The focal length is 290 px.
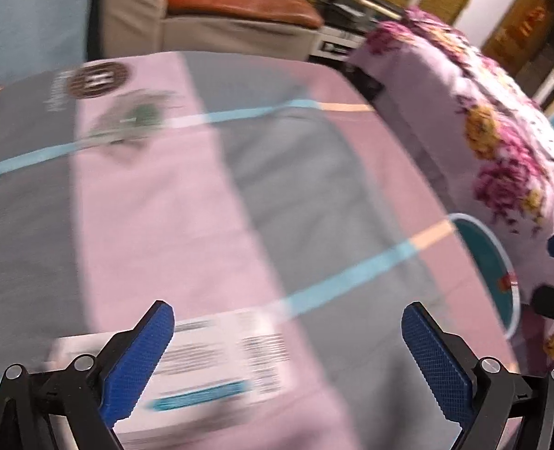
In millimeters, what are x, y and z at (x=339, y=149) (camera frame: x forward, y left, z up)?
(309, -70, 85)

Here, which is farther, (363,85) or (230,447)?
(363,85)

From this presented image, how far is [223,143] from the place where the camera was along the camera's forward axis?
0.859 feet

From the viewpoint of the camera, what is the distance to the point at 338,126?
33.3cm

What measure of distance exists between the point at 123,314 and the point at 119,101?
22.4cm

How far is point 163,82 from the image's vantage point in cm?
28.8

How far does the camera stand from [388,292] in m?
0.231

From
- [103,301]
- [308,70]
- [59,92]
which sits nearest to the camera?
[103,301]

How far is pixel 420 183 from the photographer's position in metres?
0.332

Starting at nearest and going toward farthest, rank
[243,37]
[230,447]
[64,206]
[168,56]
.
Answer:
[230,447] < [64,206] < [168,56] < [243,37]

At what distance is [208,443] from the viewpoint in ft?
0.436

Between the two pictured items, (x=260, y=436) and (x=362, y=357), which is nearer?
(x=260, y=436)

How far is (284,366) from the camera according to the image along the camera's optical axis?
0.574ft

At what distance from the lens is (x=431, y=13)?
4.519 feet

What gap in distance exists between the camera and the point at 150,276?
0.180 metres

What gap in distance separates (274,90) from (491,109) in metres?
0.532

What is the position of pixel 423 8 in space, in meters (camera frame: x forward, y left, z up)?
(1.343, -0.999, 1.514)

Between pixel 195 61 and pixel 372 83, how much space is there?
22.68 inches

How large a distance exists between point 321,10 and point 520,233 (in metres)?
1.607

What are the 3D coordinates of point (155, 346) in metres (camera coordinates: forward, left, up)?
(0.092, 0.045, -0.045)

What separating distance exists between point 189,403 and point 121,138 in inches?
8.83

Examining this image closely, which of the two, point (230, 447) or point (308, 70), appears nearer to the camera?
point (230, 447)

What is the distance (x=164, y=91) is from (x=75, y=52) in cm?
61.8
